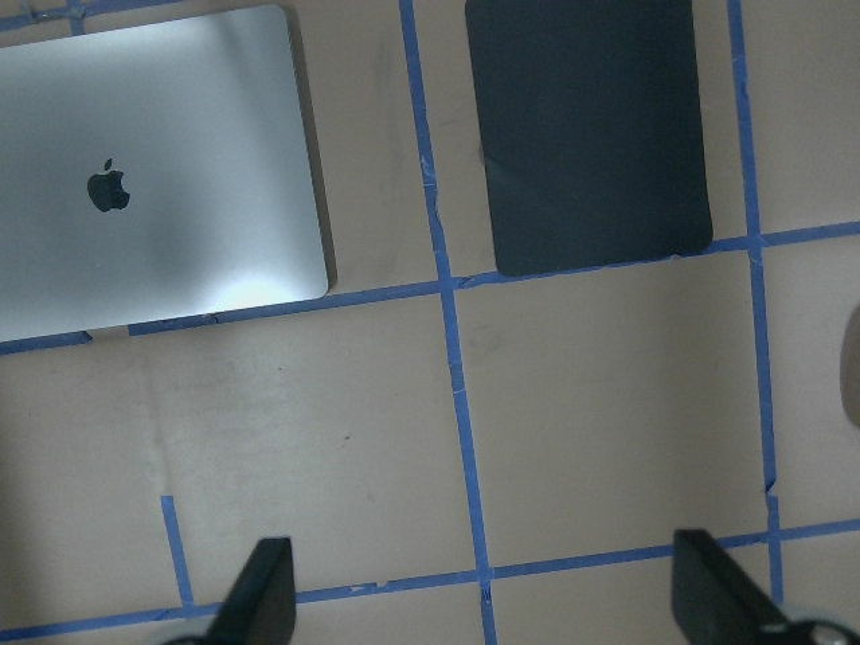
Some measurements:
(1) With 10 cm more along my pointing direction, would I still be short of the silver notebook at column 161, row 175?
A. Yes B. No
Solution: A. Yes
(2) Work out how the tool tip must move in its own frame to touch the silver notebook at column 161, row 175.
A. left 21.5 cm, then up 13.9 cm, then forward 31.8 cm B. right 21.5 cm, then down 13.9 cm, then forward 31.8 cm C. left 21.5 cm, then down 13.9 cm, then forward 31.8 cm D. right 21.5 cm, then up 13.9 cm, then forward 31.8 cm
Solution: A. left 21.5 cm, then up 13.9 cm, then forward 31.8 cm
